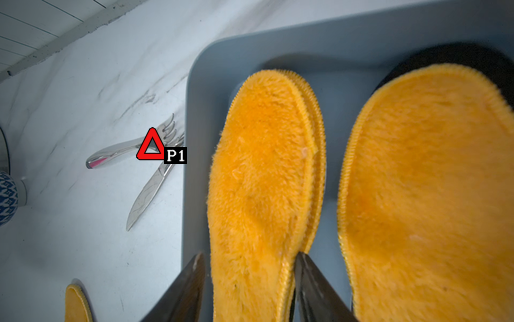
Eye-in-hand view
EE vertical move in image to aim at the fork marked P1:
up
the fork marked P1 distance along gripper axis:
4.6 in
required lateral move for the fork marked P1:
left
